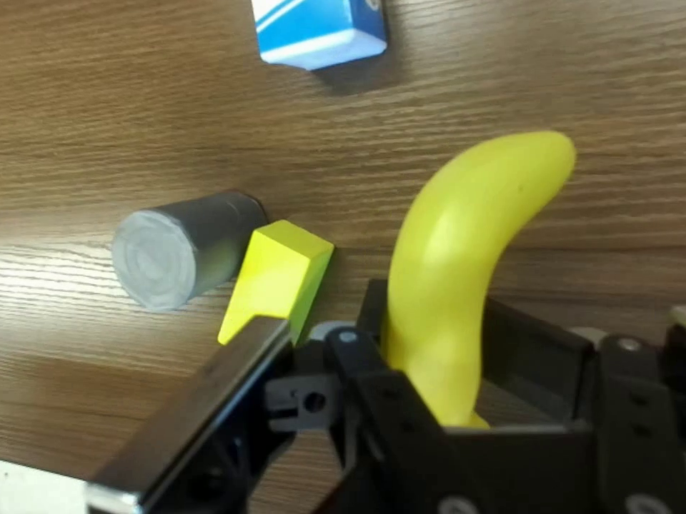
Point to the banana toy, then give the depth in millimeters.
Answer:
[455, 236], 141 millimeters

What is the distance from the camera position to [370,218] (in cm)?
24.7

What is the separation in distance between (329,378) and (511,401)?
0.154 m

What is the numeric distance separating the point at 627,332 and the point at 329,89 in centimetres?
16.5

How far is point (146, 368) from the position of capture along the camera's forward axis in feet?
1.052

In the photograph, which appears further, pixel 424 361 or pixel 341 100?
pixel 341 100

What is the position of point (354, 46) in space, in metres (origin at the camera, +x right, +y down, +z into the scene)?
(0.005, -0.082, 0.204)

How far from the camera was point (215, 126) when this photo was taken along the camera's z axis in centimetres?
26.9

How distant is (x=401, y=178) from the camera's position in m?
0.238

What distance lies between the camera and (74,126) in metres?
0.304

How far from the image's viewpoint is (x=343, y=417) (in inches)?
3.60

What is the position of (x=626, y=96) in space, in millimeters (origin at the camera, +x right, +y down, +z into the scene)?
(106, -61, 199)

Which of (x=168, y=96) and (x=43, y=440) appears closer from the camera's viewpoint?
(x=168, y=96)

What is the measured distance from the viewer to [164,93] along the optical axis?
276mm

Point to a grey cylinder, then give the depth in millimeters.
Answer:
[191,245], 208 millimeters

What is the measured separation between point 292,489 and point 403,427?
24.0cm

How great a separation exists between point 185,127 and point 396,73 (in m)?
0.116

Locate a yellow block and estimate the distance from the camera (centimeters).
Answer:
(269, 275), 23.5 centimeters

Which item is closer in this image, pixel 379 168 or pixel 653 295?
pixel 653 295

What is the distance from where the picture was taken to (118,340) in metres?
0.325
